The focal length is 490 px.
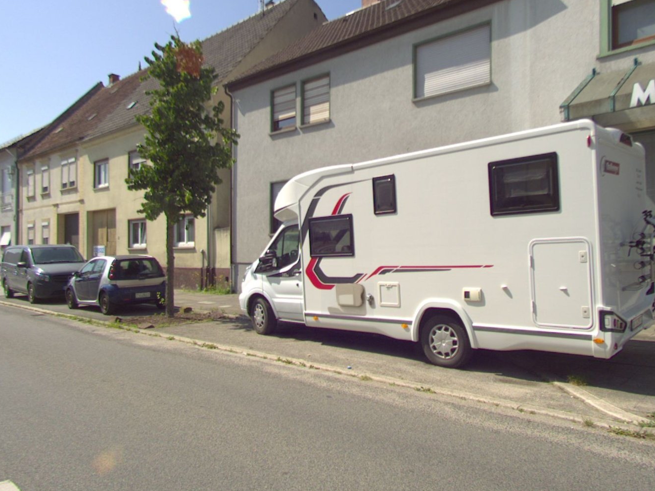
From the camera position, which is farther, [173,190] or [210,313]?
[210,313]

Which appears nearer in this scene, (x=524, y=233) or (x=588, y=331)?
(x=588, y=331)

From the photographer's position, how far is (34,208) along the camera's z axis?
30.5 meters

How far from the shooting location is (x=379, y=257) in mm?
6963

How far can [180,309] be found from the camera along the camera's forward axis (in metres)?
13.8

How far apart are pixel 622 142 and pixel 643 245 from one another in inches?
51.5

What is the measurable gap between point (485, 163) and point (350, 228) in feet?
7.60

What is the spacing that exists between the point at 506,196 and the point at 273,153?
11.0m

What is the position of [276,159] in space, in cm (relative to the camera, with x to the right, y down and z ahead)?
(-161, -266, 1571)

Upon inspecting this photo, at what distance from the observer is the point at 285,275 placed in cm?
865

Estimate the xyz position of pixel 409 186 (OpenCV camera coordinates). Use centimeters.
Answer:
(109, -76, 653)

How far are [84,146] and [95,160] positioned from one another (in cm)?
115

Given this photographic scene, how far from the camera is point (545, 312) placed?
17.6 ft

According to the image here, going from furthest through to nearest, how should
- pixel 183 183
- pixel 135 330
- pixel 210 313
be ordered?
pixel 210 313, pixel 183 183, pixel 135 330

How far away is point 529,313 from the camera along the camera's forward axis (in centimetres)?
549

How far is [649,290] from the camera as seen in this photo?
17.6ft

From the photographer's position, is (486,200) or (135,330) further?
(135,330)

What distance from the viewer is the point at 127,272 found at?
510 inches

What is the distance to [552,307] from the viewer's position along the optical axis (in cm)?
532

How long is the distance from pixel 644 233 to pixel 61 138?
32.6 m

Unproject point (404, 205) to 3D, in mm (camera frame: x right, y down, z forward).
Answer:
(1045, -517, 6607)

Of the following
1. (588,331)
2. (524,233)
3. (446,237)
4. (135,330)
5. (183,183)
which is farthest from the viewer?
(183,183)

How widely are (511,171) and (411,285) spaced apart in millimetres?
1931
